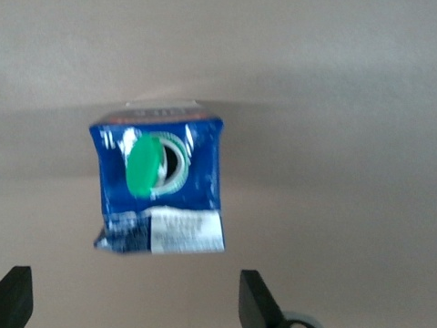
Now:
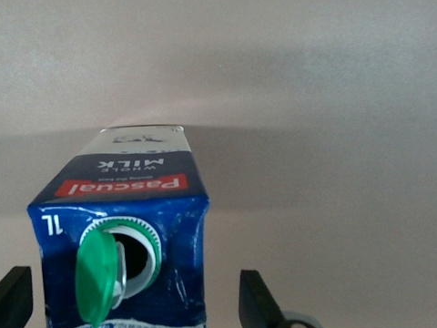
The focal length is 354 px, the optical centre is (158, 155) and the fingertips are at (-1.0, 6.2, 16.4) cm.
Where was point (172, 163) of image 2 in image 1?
[192, 111]
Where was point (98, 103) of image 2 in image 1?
[124, 80]
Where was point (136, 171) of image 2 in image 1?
[164, 113]
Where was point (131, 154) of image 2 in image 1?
[159, 108]
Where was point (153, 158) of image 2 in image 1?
[176, 110]
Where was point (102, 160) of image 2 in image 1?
[136, 110]
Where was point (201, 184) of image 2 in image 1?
[216, 118]
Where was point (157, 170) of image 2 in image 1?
[181, 113]
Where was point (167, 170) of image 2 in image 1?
[189, 113]
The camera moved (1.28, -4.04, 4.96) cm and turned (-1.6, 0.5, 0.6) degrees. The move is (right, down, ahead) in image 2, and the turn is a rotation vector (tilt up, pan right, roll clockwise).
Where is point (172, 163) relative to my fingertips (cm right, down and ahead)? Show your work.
In image 1: (192, 111)
Lens distortion: small
Without the rotation = (192, 111) rotated by (1.6, -0.5, -0.6) degrees = (188, 101)
Disparity in y = 101 - 163 = -62 px
Pixels from centre = 101 - 155 = -54 px
Depth = (focal length · move down - pixels from centre · move ahead) / disparity = (354 · (-4.04) - (-54) · 4.96) / (-62) = (-1430.16 - (-267.84)) / (-62) = -1162.32 / (-62) = 18.7 cm
Right of the camera = (x - centre x) · depth / focal length = (172 - 158) · 18.7 / 354 = 0.7 cm
Down from the camera = (y - centre y) · depth / focal length = (163 - 155) · 18.7 / 354 = 0.4 cm
From the fingertips = (right, down, depth) - fingertips = (0.7, 0.4, 18.7) - (-1.0, 6.2, 16.4) = (1.7, -5.8, 2.3) cm
Between the fingers? no
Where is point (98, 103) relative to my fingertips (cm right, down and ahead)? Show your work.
In image 1: (124, 80)
Lens distortion: small
Without the rotation = (124, 80) rotated by (1.6, -0.5, -0.6) degrees = (120, 70)
Disparity in y = 70 - 103 = -33 px
Pixels from centre = 70 - 155 = -85 px
Depth = (focal length · move down - pixels from centre · move ahead) / disparity = (354 · (-4.04) - (-85) · 4.96) / (-33) = (-1430.16 - (-421.6)) / (-33) = -1008.56 / (-33) = 30.6 cm
Right of the camera = (x - centre x) · depth / focal length = (98 - 158) · 30.6 / 354 = -5.2 cm
Down from the camera = (y - centre y) · depth / focal length = (103 - 155) · 30.6 / 354 = -4.5 cm
From the fingertips = (right, down, depth) - fingertips = (-5.2, -4.5, 30.6) - (-1.0, 6.2, 16.4) = (-4.2, -10.7, 14.2) cm
Between the fingers? no
